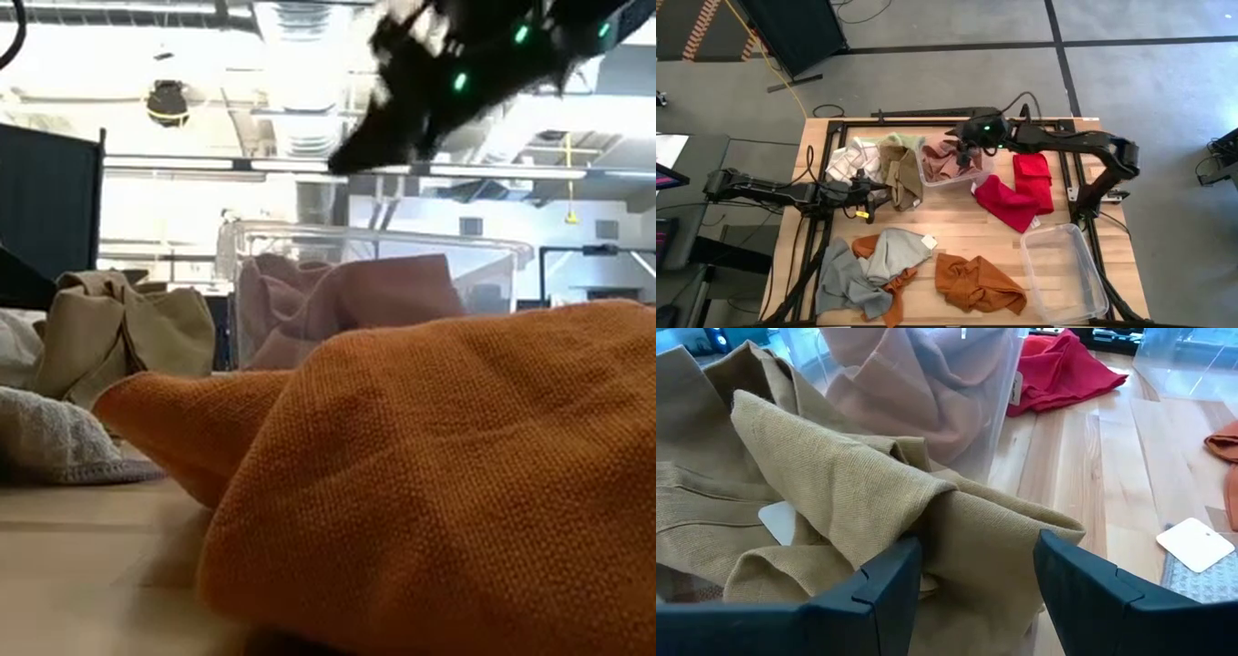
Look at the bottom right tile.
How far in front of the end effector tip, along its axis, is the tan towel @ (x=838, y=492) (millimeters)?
approximately 16 millimeters
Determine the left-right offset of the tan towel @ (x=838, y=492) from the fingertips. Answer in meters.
0.055 meters left
